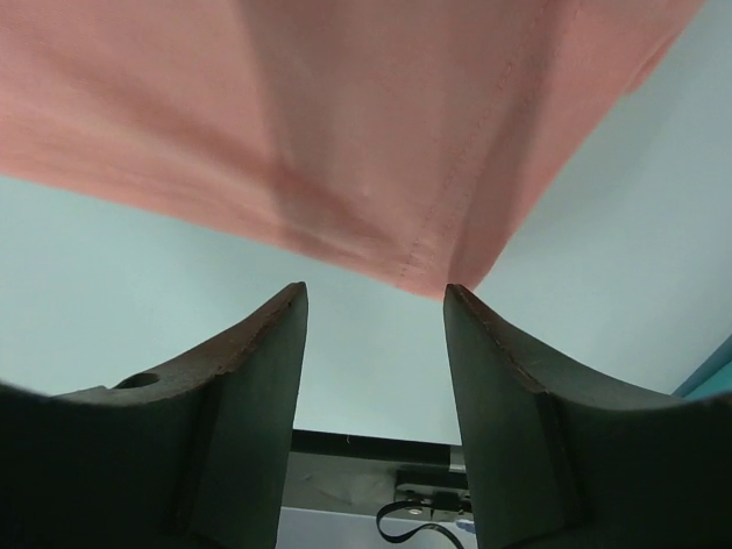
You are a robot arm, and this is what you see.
Input: More than 0.07 m between the camera and the point at (133, 186)? Return a boolean.
Output: true
Input: What's the distance from my viewpoint to the point at (165, 93) (m)?
Output: approximately 0.129 m
Input: From where this photo was taken, how far away is the point at (618, 387) (m)?
Output: approximately 0.070 m
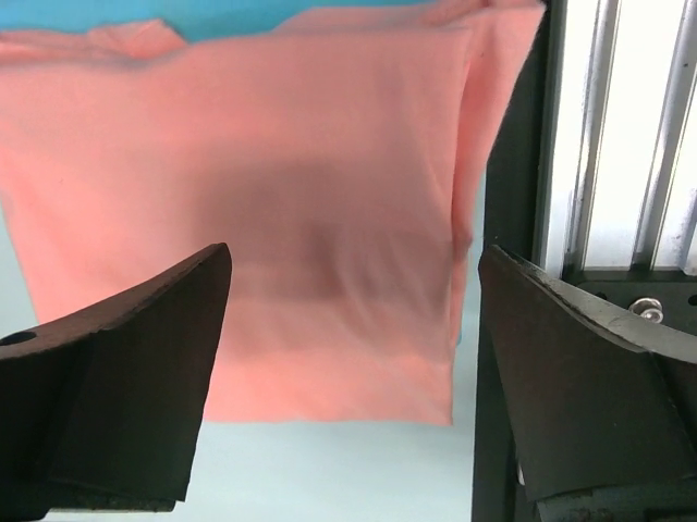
Input: More than 0.3 m between the camera and the point at (474, 176)? Return a boolean.
Output: false
Input: What's the distance from my viewpoint to the point at (649, 219) (m)?
Output: approximately 0.182 m
Input: From where this photo was taken, how far away is the point at (317, 298) (m)?
Output: approximately 0.219 m
